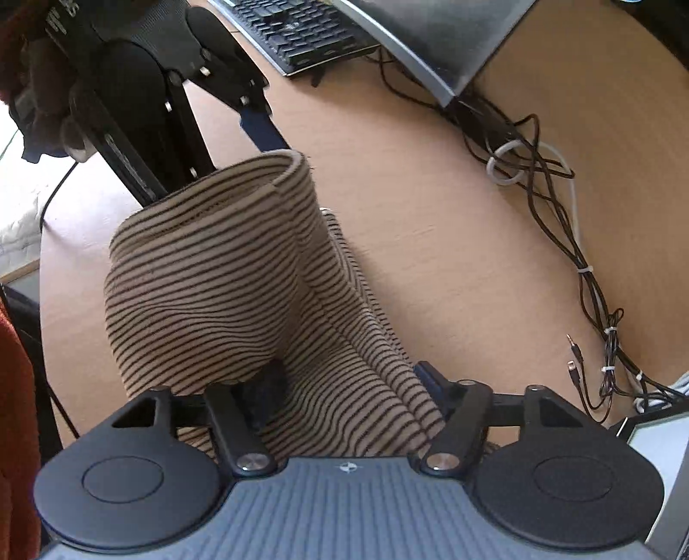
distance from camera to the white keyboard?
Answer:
Not in this picture.
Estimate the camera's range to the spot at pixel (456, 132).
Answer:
35.3 cm.
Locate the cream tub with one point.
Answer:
Not in view.
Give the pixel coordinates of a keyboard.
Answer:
(301, 34)
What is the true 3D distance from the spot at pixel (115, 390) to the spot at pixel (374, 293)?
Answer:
20.0 cm.
